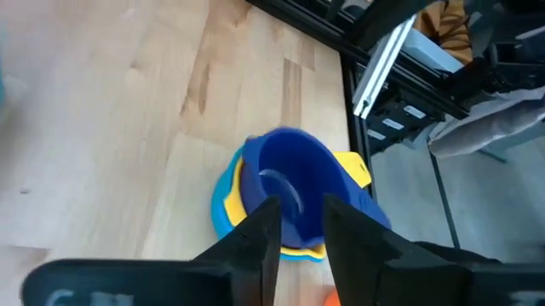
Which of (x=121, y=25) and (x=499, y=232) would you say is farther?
(x=499, y=232)

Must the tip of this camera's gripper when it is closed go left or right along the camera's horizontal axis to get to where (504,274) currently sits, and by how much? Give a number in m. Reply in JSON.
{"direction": "right", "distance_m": 0.019}

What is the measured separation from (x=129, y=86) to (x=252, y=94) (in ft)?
0.365

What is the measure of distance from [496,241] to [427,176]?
0.762 meters

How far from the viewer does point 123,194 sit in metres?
0.179

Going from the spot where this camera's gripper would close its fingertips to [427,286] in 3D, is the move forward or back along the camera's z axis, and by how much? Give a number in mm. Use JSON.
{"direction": "back", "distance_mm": 66}

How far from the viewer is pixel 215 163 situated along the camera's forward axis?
0.224m

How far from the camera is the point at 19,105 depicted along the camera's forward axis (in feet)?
0.559

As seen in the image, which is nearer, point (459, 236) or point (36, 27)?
point (36, 27)

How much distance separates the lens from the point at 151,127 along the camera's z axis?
0.208 m

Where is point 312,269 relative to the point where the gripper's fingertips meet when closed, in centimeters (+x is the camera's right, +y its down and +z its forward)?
(2.1, 7.5, 11.8)

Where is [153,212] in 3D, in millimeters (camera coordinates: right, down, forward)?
(-81, 38, 184)

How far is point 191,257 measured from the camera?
0.605 ft

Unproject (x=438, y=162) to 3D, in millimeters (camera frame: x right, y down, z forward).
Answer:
(1264, 53, 2112)

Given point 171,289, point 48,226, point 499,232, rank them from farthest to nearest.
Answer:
point 499,232 > point 48,226 > point 171,289

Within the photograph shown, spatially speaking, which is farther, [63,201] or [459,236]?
[459,236]

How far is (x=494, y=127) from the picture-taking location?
89.8cm

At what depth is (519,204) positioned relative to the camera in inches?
99.90

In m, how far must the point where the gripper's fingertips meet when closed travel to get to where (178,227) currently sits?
0.114

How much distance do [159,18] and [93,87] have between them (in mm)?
102

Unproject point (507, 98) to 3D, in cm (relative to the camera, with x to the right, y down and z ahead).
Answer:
(66.1, -16.4, 77.4)

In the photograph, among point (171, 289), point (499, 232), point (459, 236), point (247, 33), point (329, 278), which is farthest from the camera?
point (499, 232)

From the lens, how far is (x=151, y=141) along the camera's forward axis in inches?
8.03

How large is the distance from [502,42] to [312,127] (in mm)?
363

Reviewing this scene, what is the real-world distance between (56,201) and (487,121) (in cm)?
112.2

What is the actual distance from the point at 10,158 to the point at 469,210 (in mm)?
2503

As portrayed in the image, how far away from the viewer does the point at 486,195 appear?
2282 millimetres
